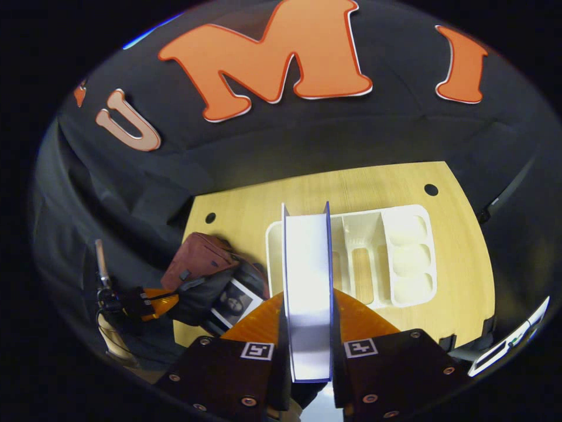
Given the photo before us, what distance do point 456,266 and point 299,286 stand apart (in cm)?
56.3

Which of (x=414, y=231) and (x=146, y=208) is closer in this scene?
(x=414, y=231)

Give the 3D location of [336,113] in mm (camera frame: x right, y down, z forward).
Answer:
(116, -246, 358)

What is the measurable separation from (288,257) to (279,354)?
0.067 metres

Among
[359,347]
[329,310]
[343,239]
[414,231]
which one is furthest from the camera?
[343,239]

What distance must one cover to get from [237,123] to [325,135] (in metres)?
0.218

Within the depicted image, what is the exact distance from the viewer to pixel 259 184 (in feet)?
2.473

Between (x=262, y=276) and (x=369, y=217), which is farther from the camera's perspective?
(x=262, y=276)

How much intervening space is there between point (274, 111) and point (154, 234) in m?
0.807

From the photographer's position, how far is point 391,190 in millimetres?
559

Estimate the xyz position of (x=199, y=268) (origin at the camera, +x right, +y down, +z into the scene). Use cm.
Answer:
(-24.8, 19.2, 51.2)

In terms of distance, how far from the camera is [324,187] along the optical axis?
2.134 feet

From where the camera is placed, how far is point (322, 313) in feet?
0.337

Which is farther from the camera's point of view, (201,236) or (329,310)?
(201,236)

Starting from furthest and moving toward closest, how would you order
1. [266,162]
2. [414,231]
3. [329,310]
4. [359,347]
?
[266,162]
[414,231]
[329,310]
[359,347]

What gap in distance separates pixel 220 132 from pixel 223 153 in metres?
0.099

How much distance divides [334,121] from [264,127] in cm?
16.5

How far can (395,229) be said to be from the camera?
330mm

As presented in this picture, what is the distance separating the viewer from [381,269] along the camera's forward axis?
0.430 meters

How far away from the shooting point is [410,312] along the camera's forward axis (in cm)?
34.2

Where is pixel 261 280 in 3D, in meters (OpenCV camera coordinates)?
(-0.055, 0.211, 0.481)

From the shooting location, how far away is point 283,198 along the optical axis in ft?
2.228

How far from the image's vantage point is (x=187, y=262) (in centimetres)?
52.7
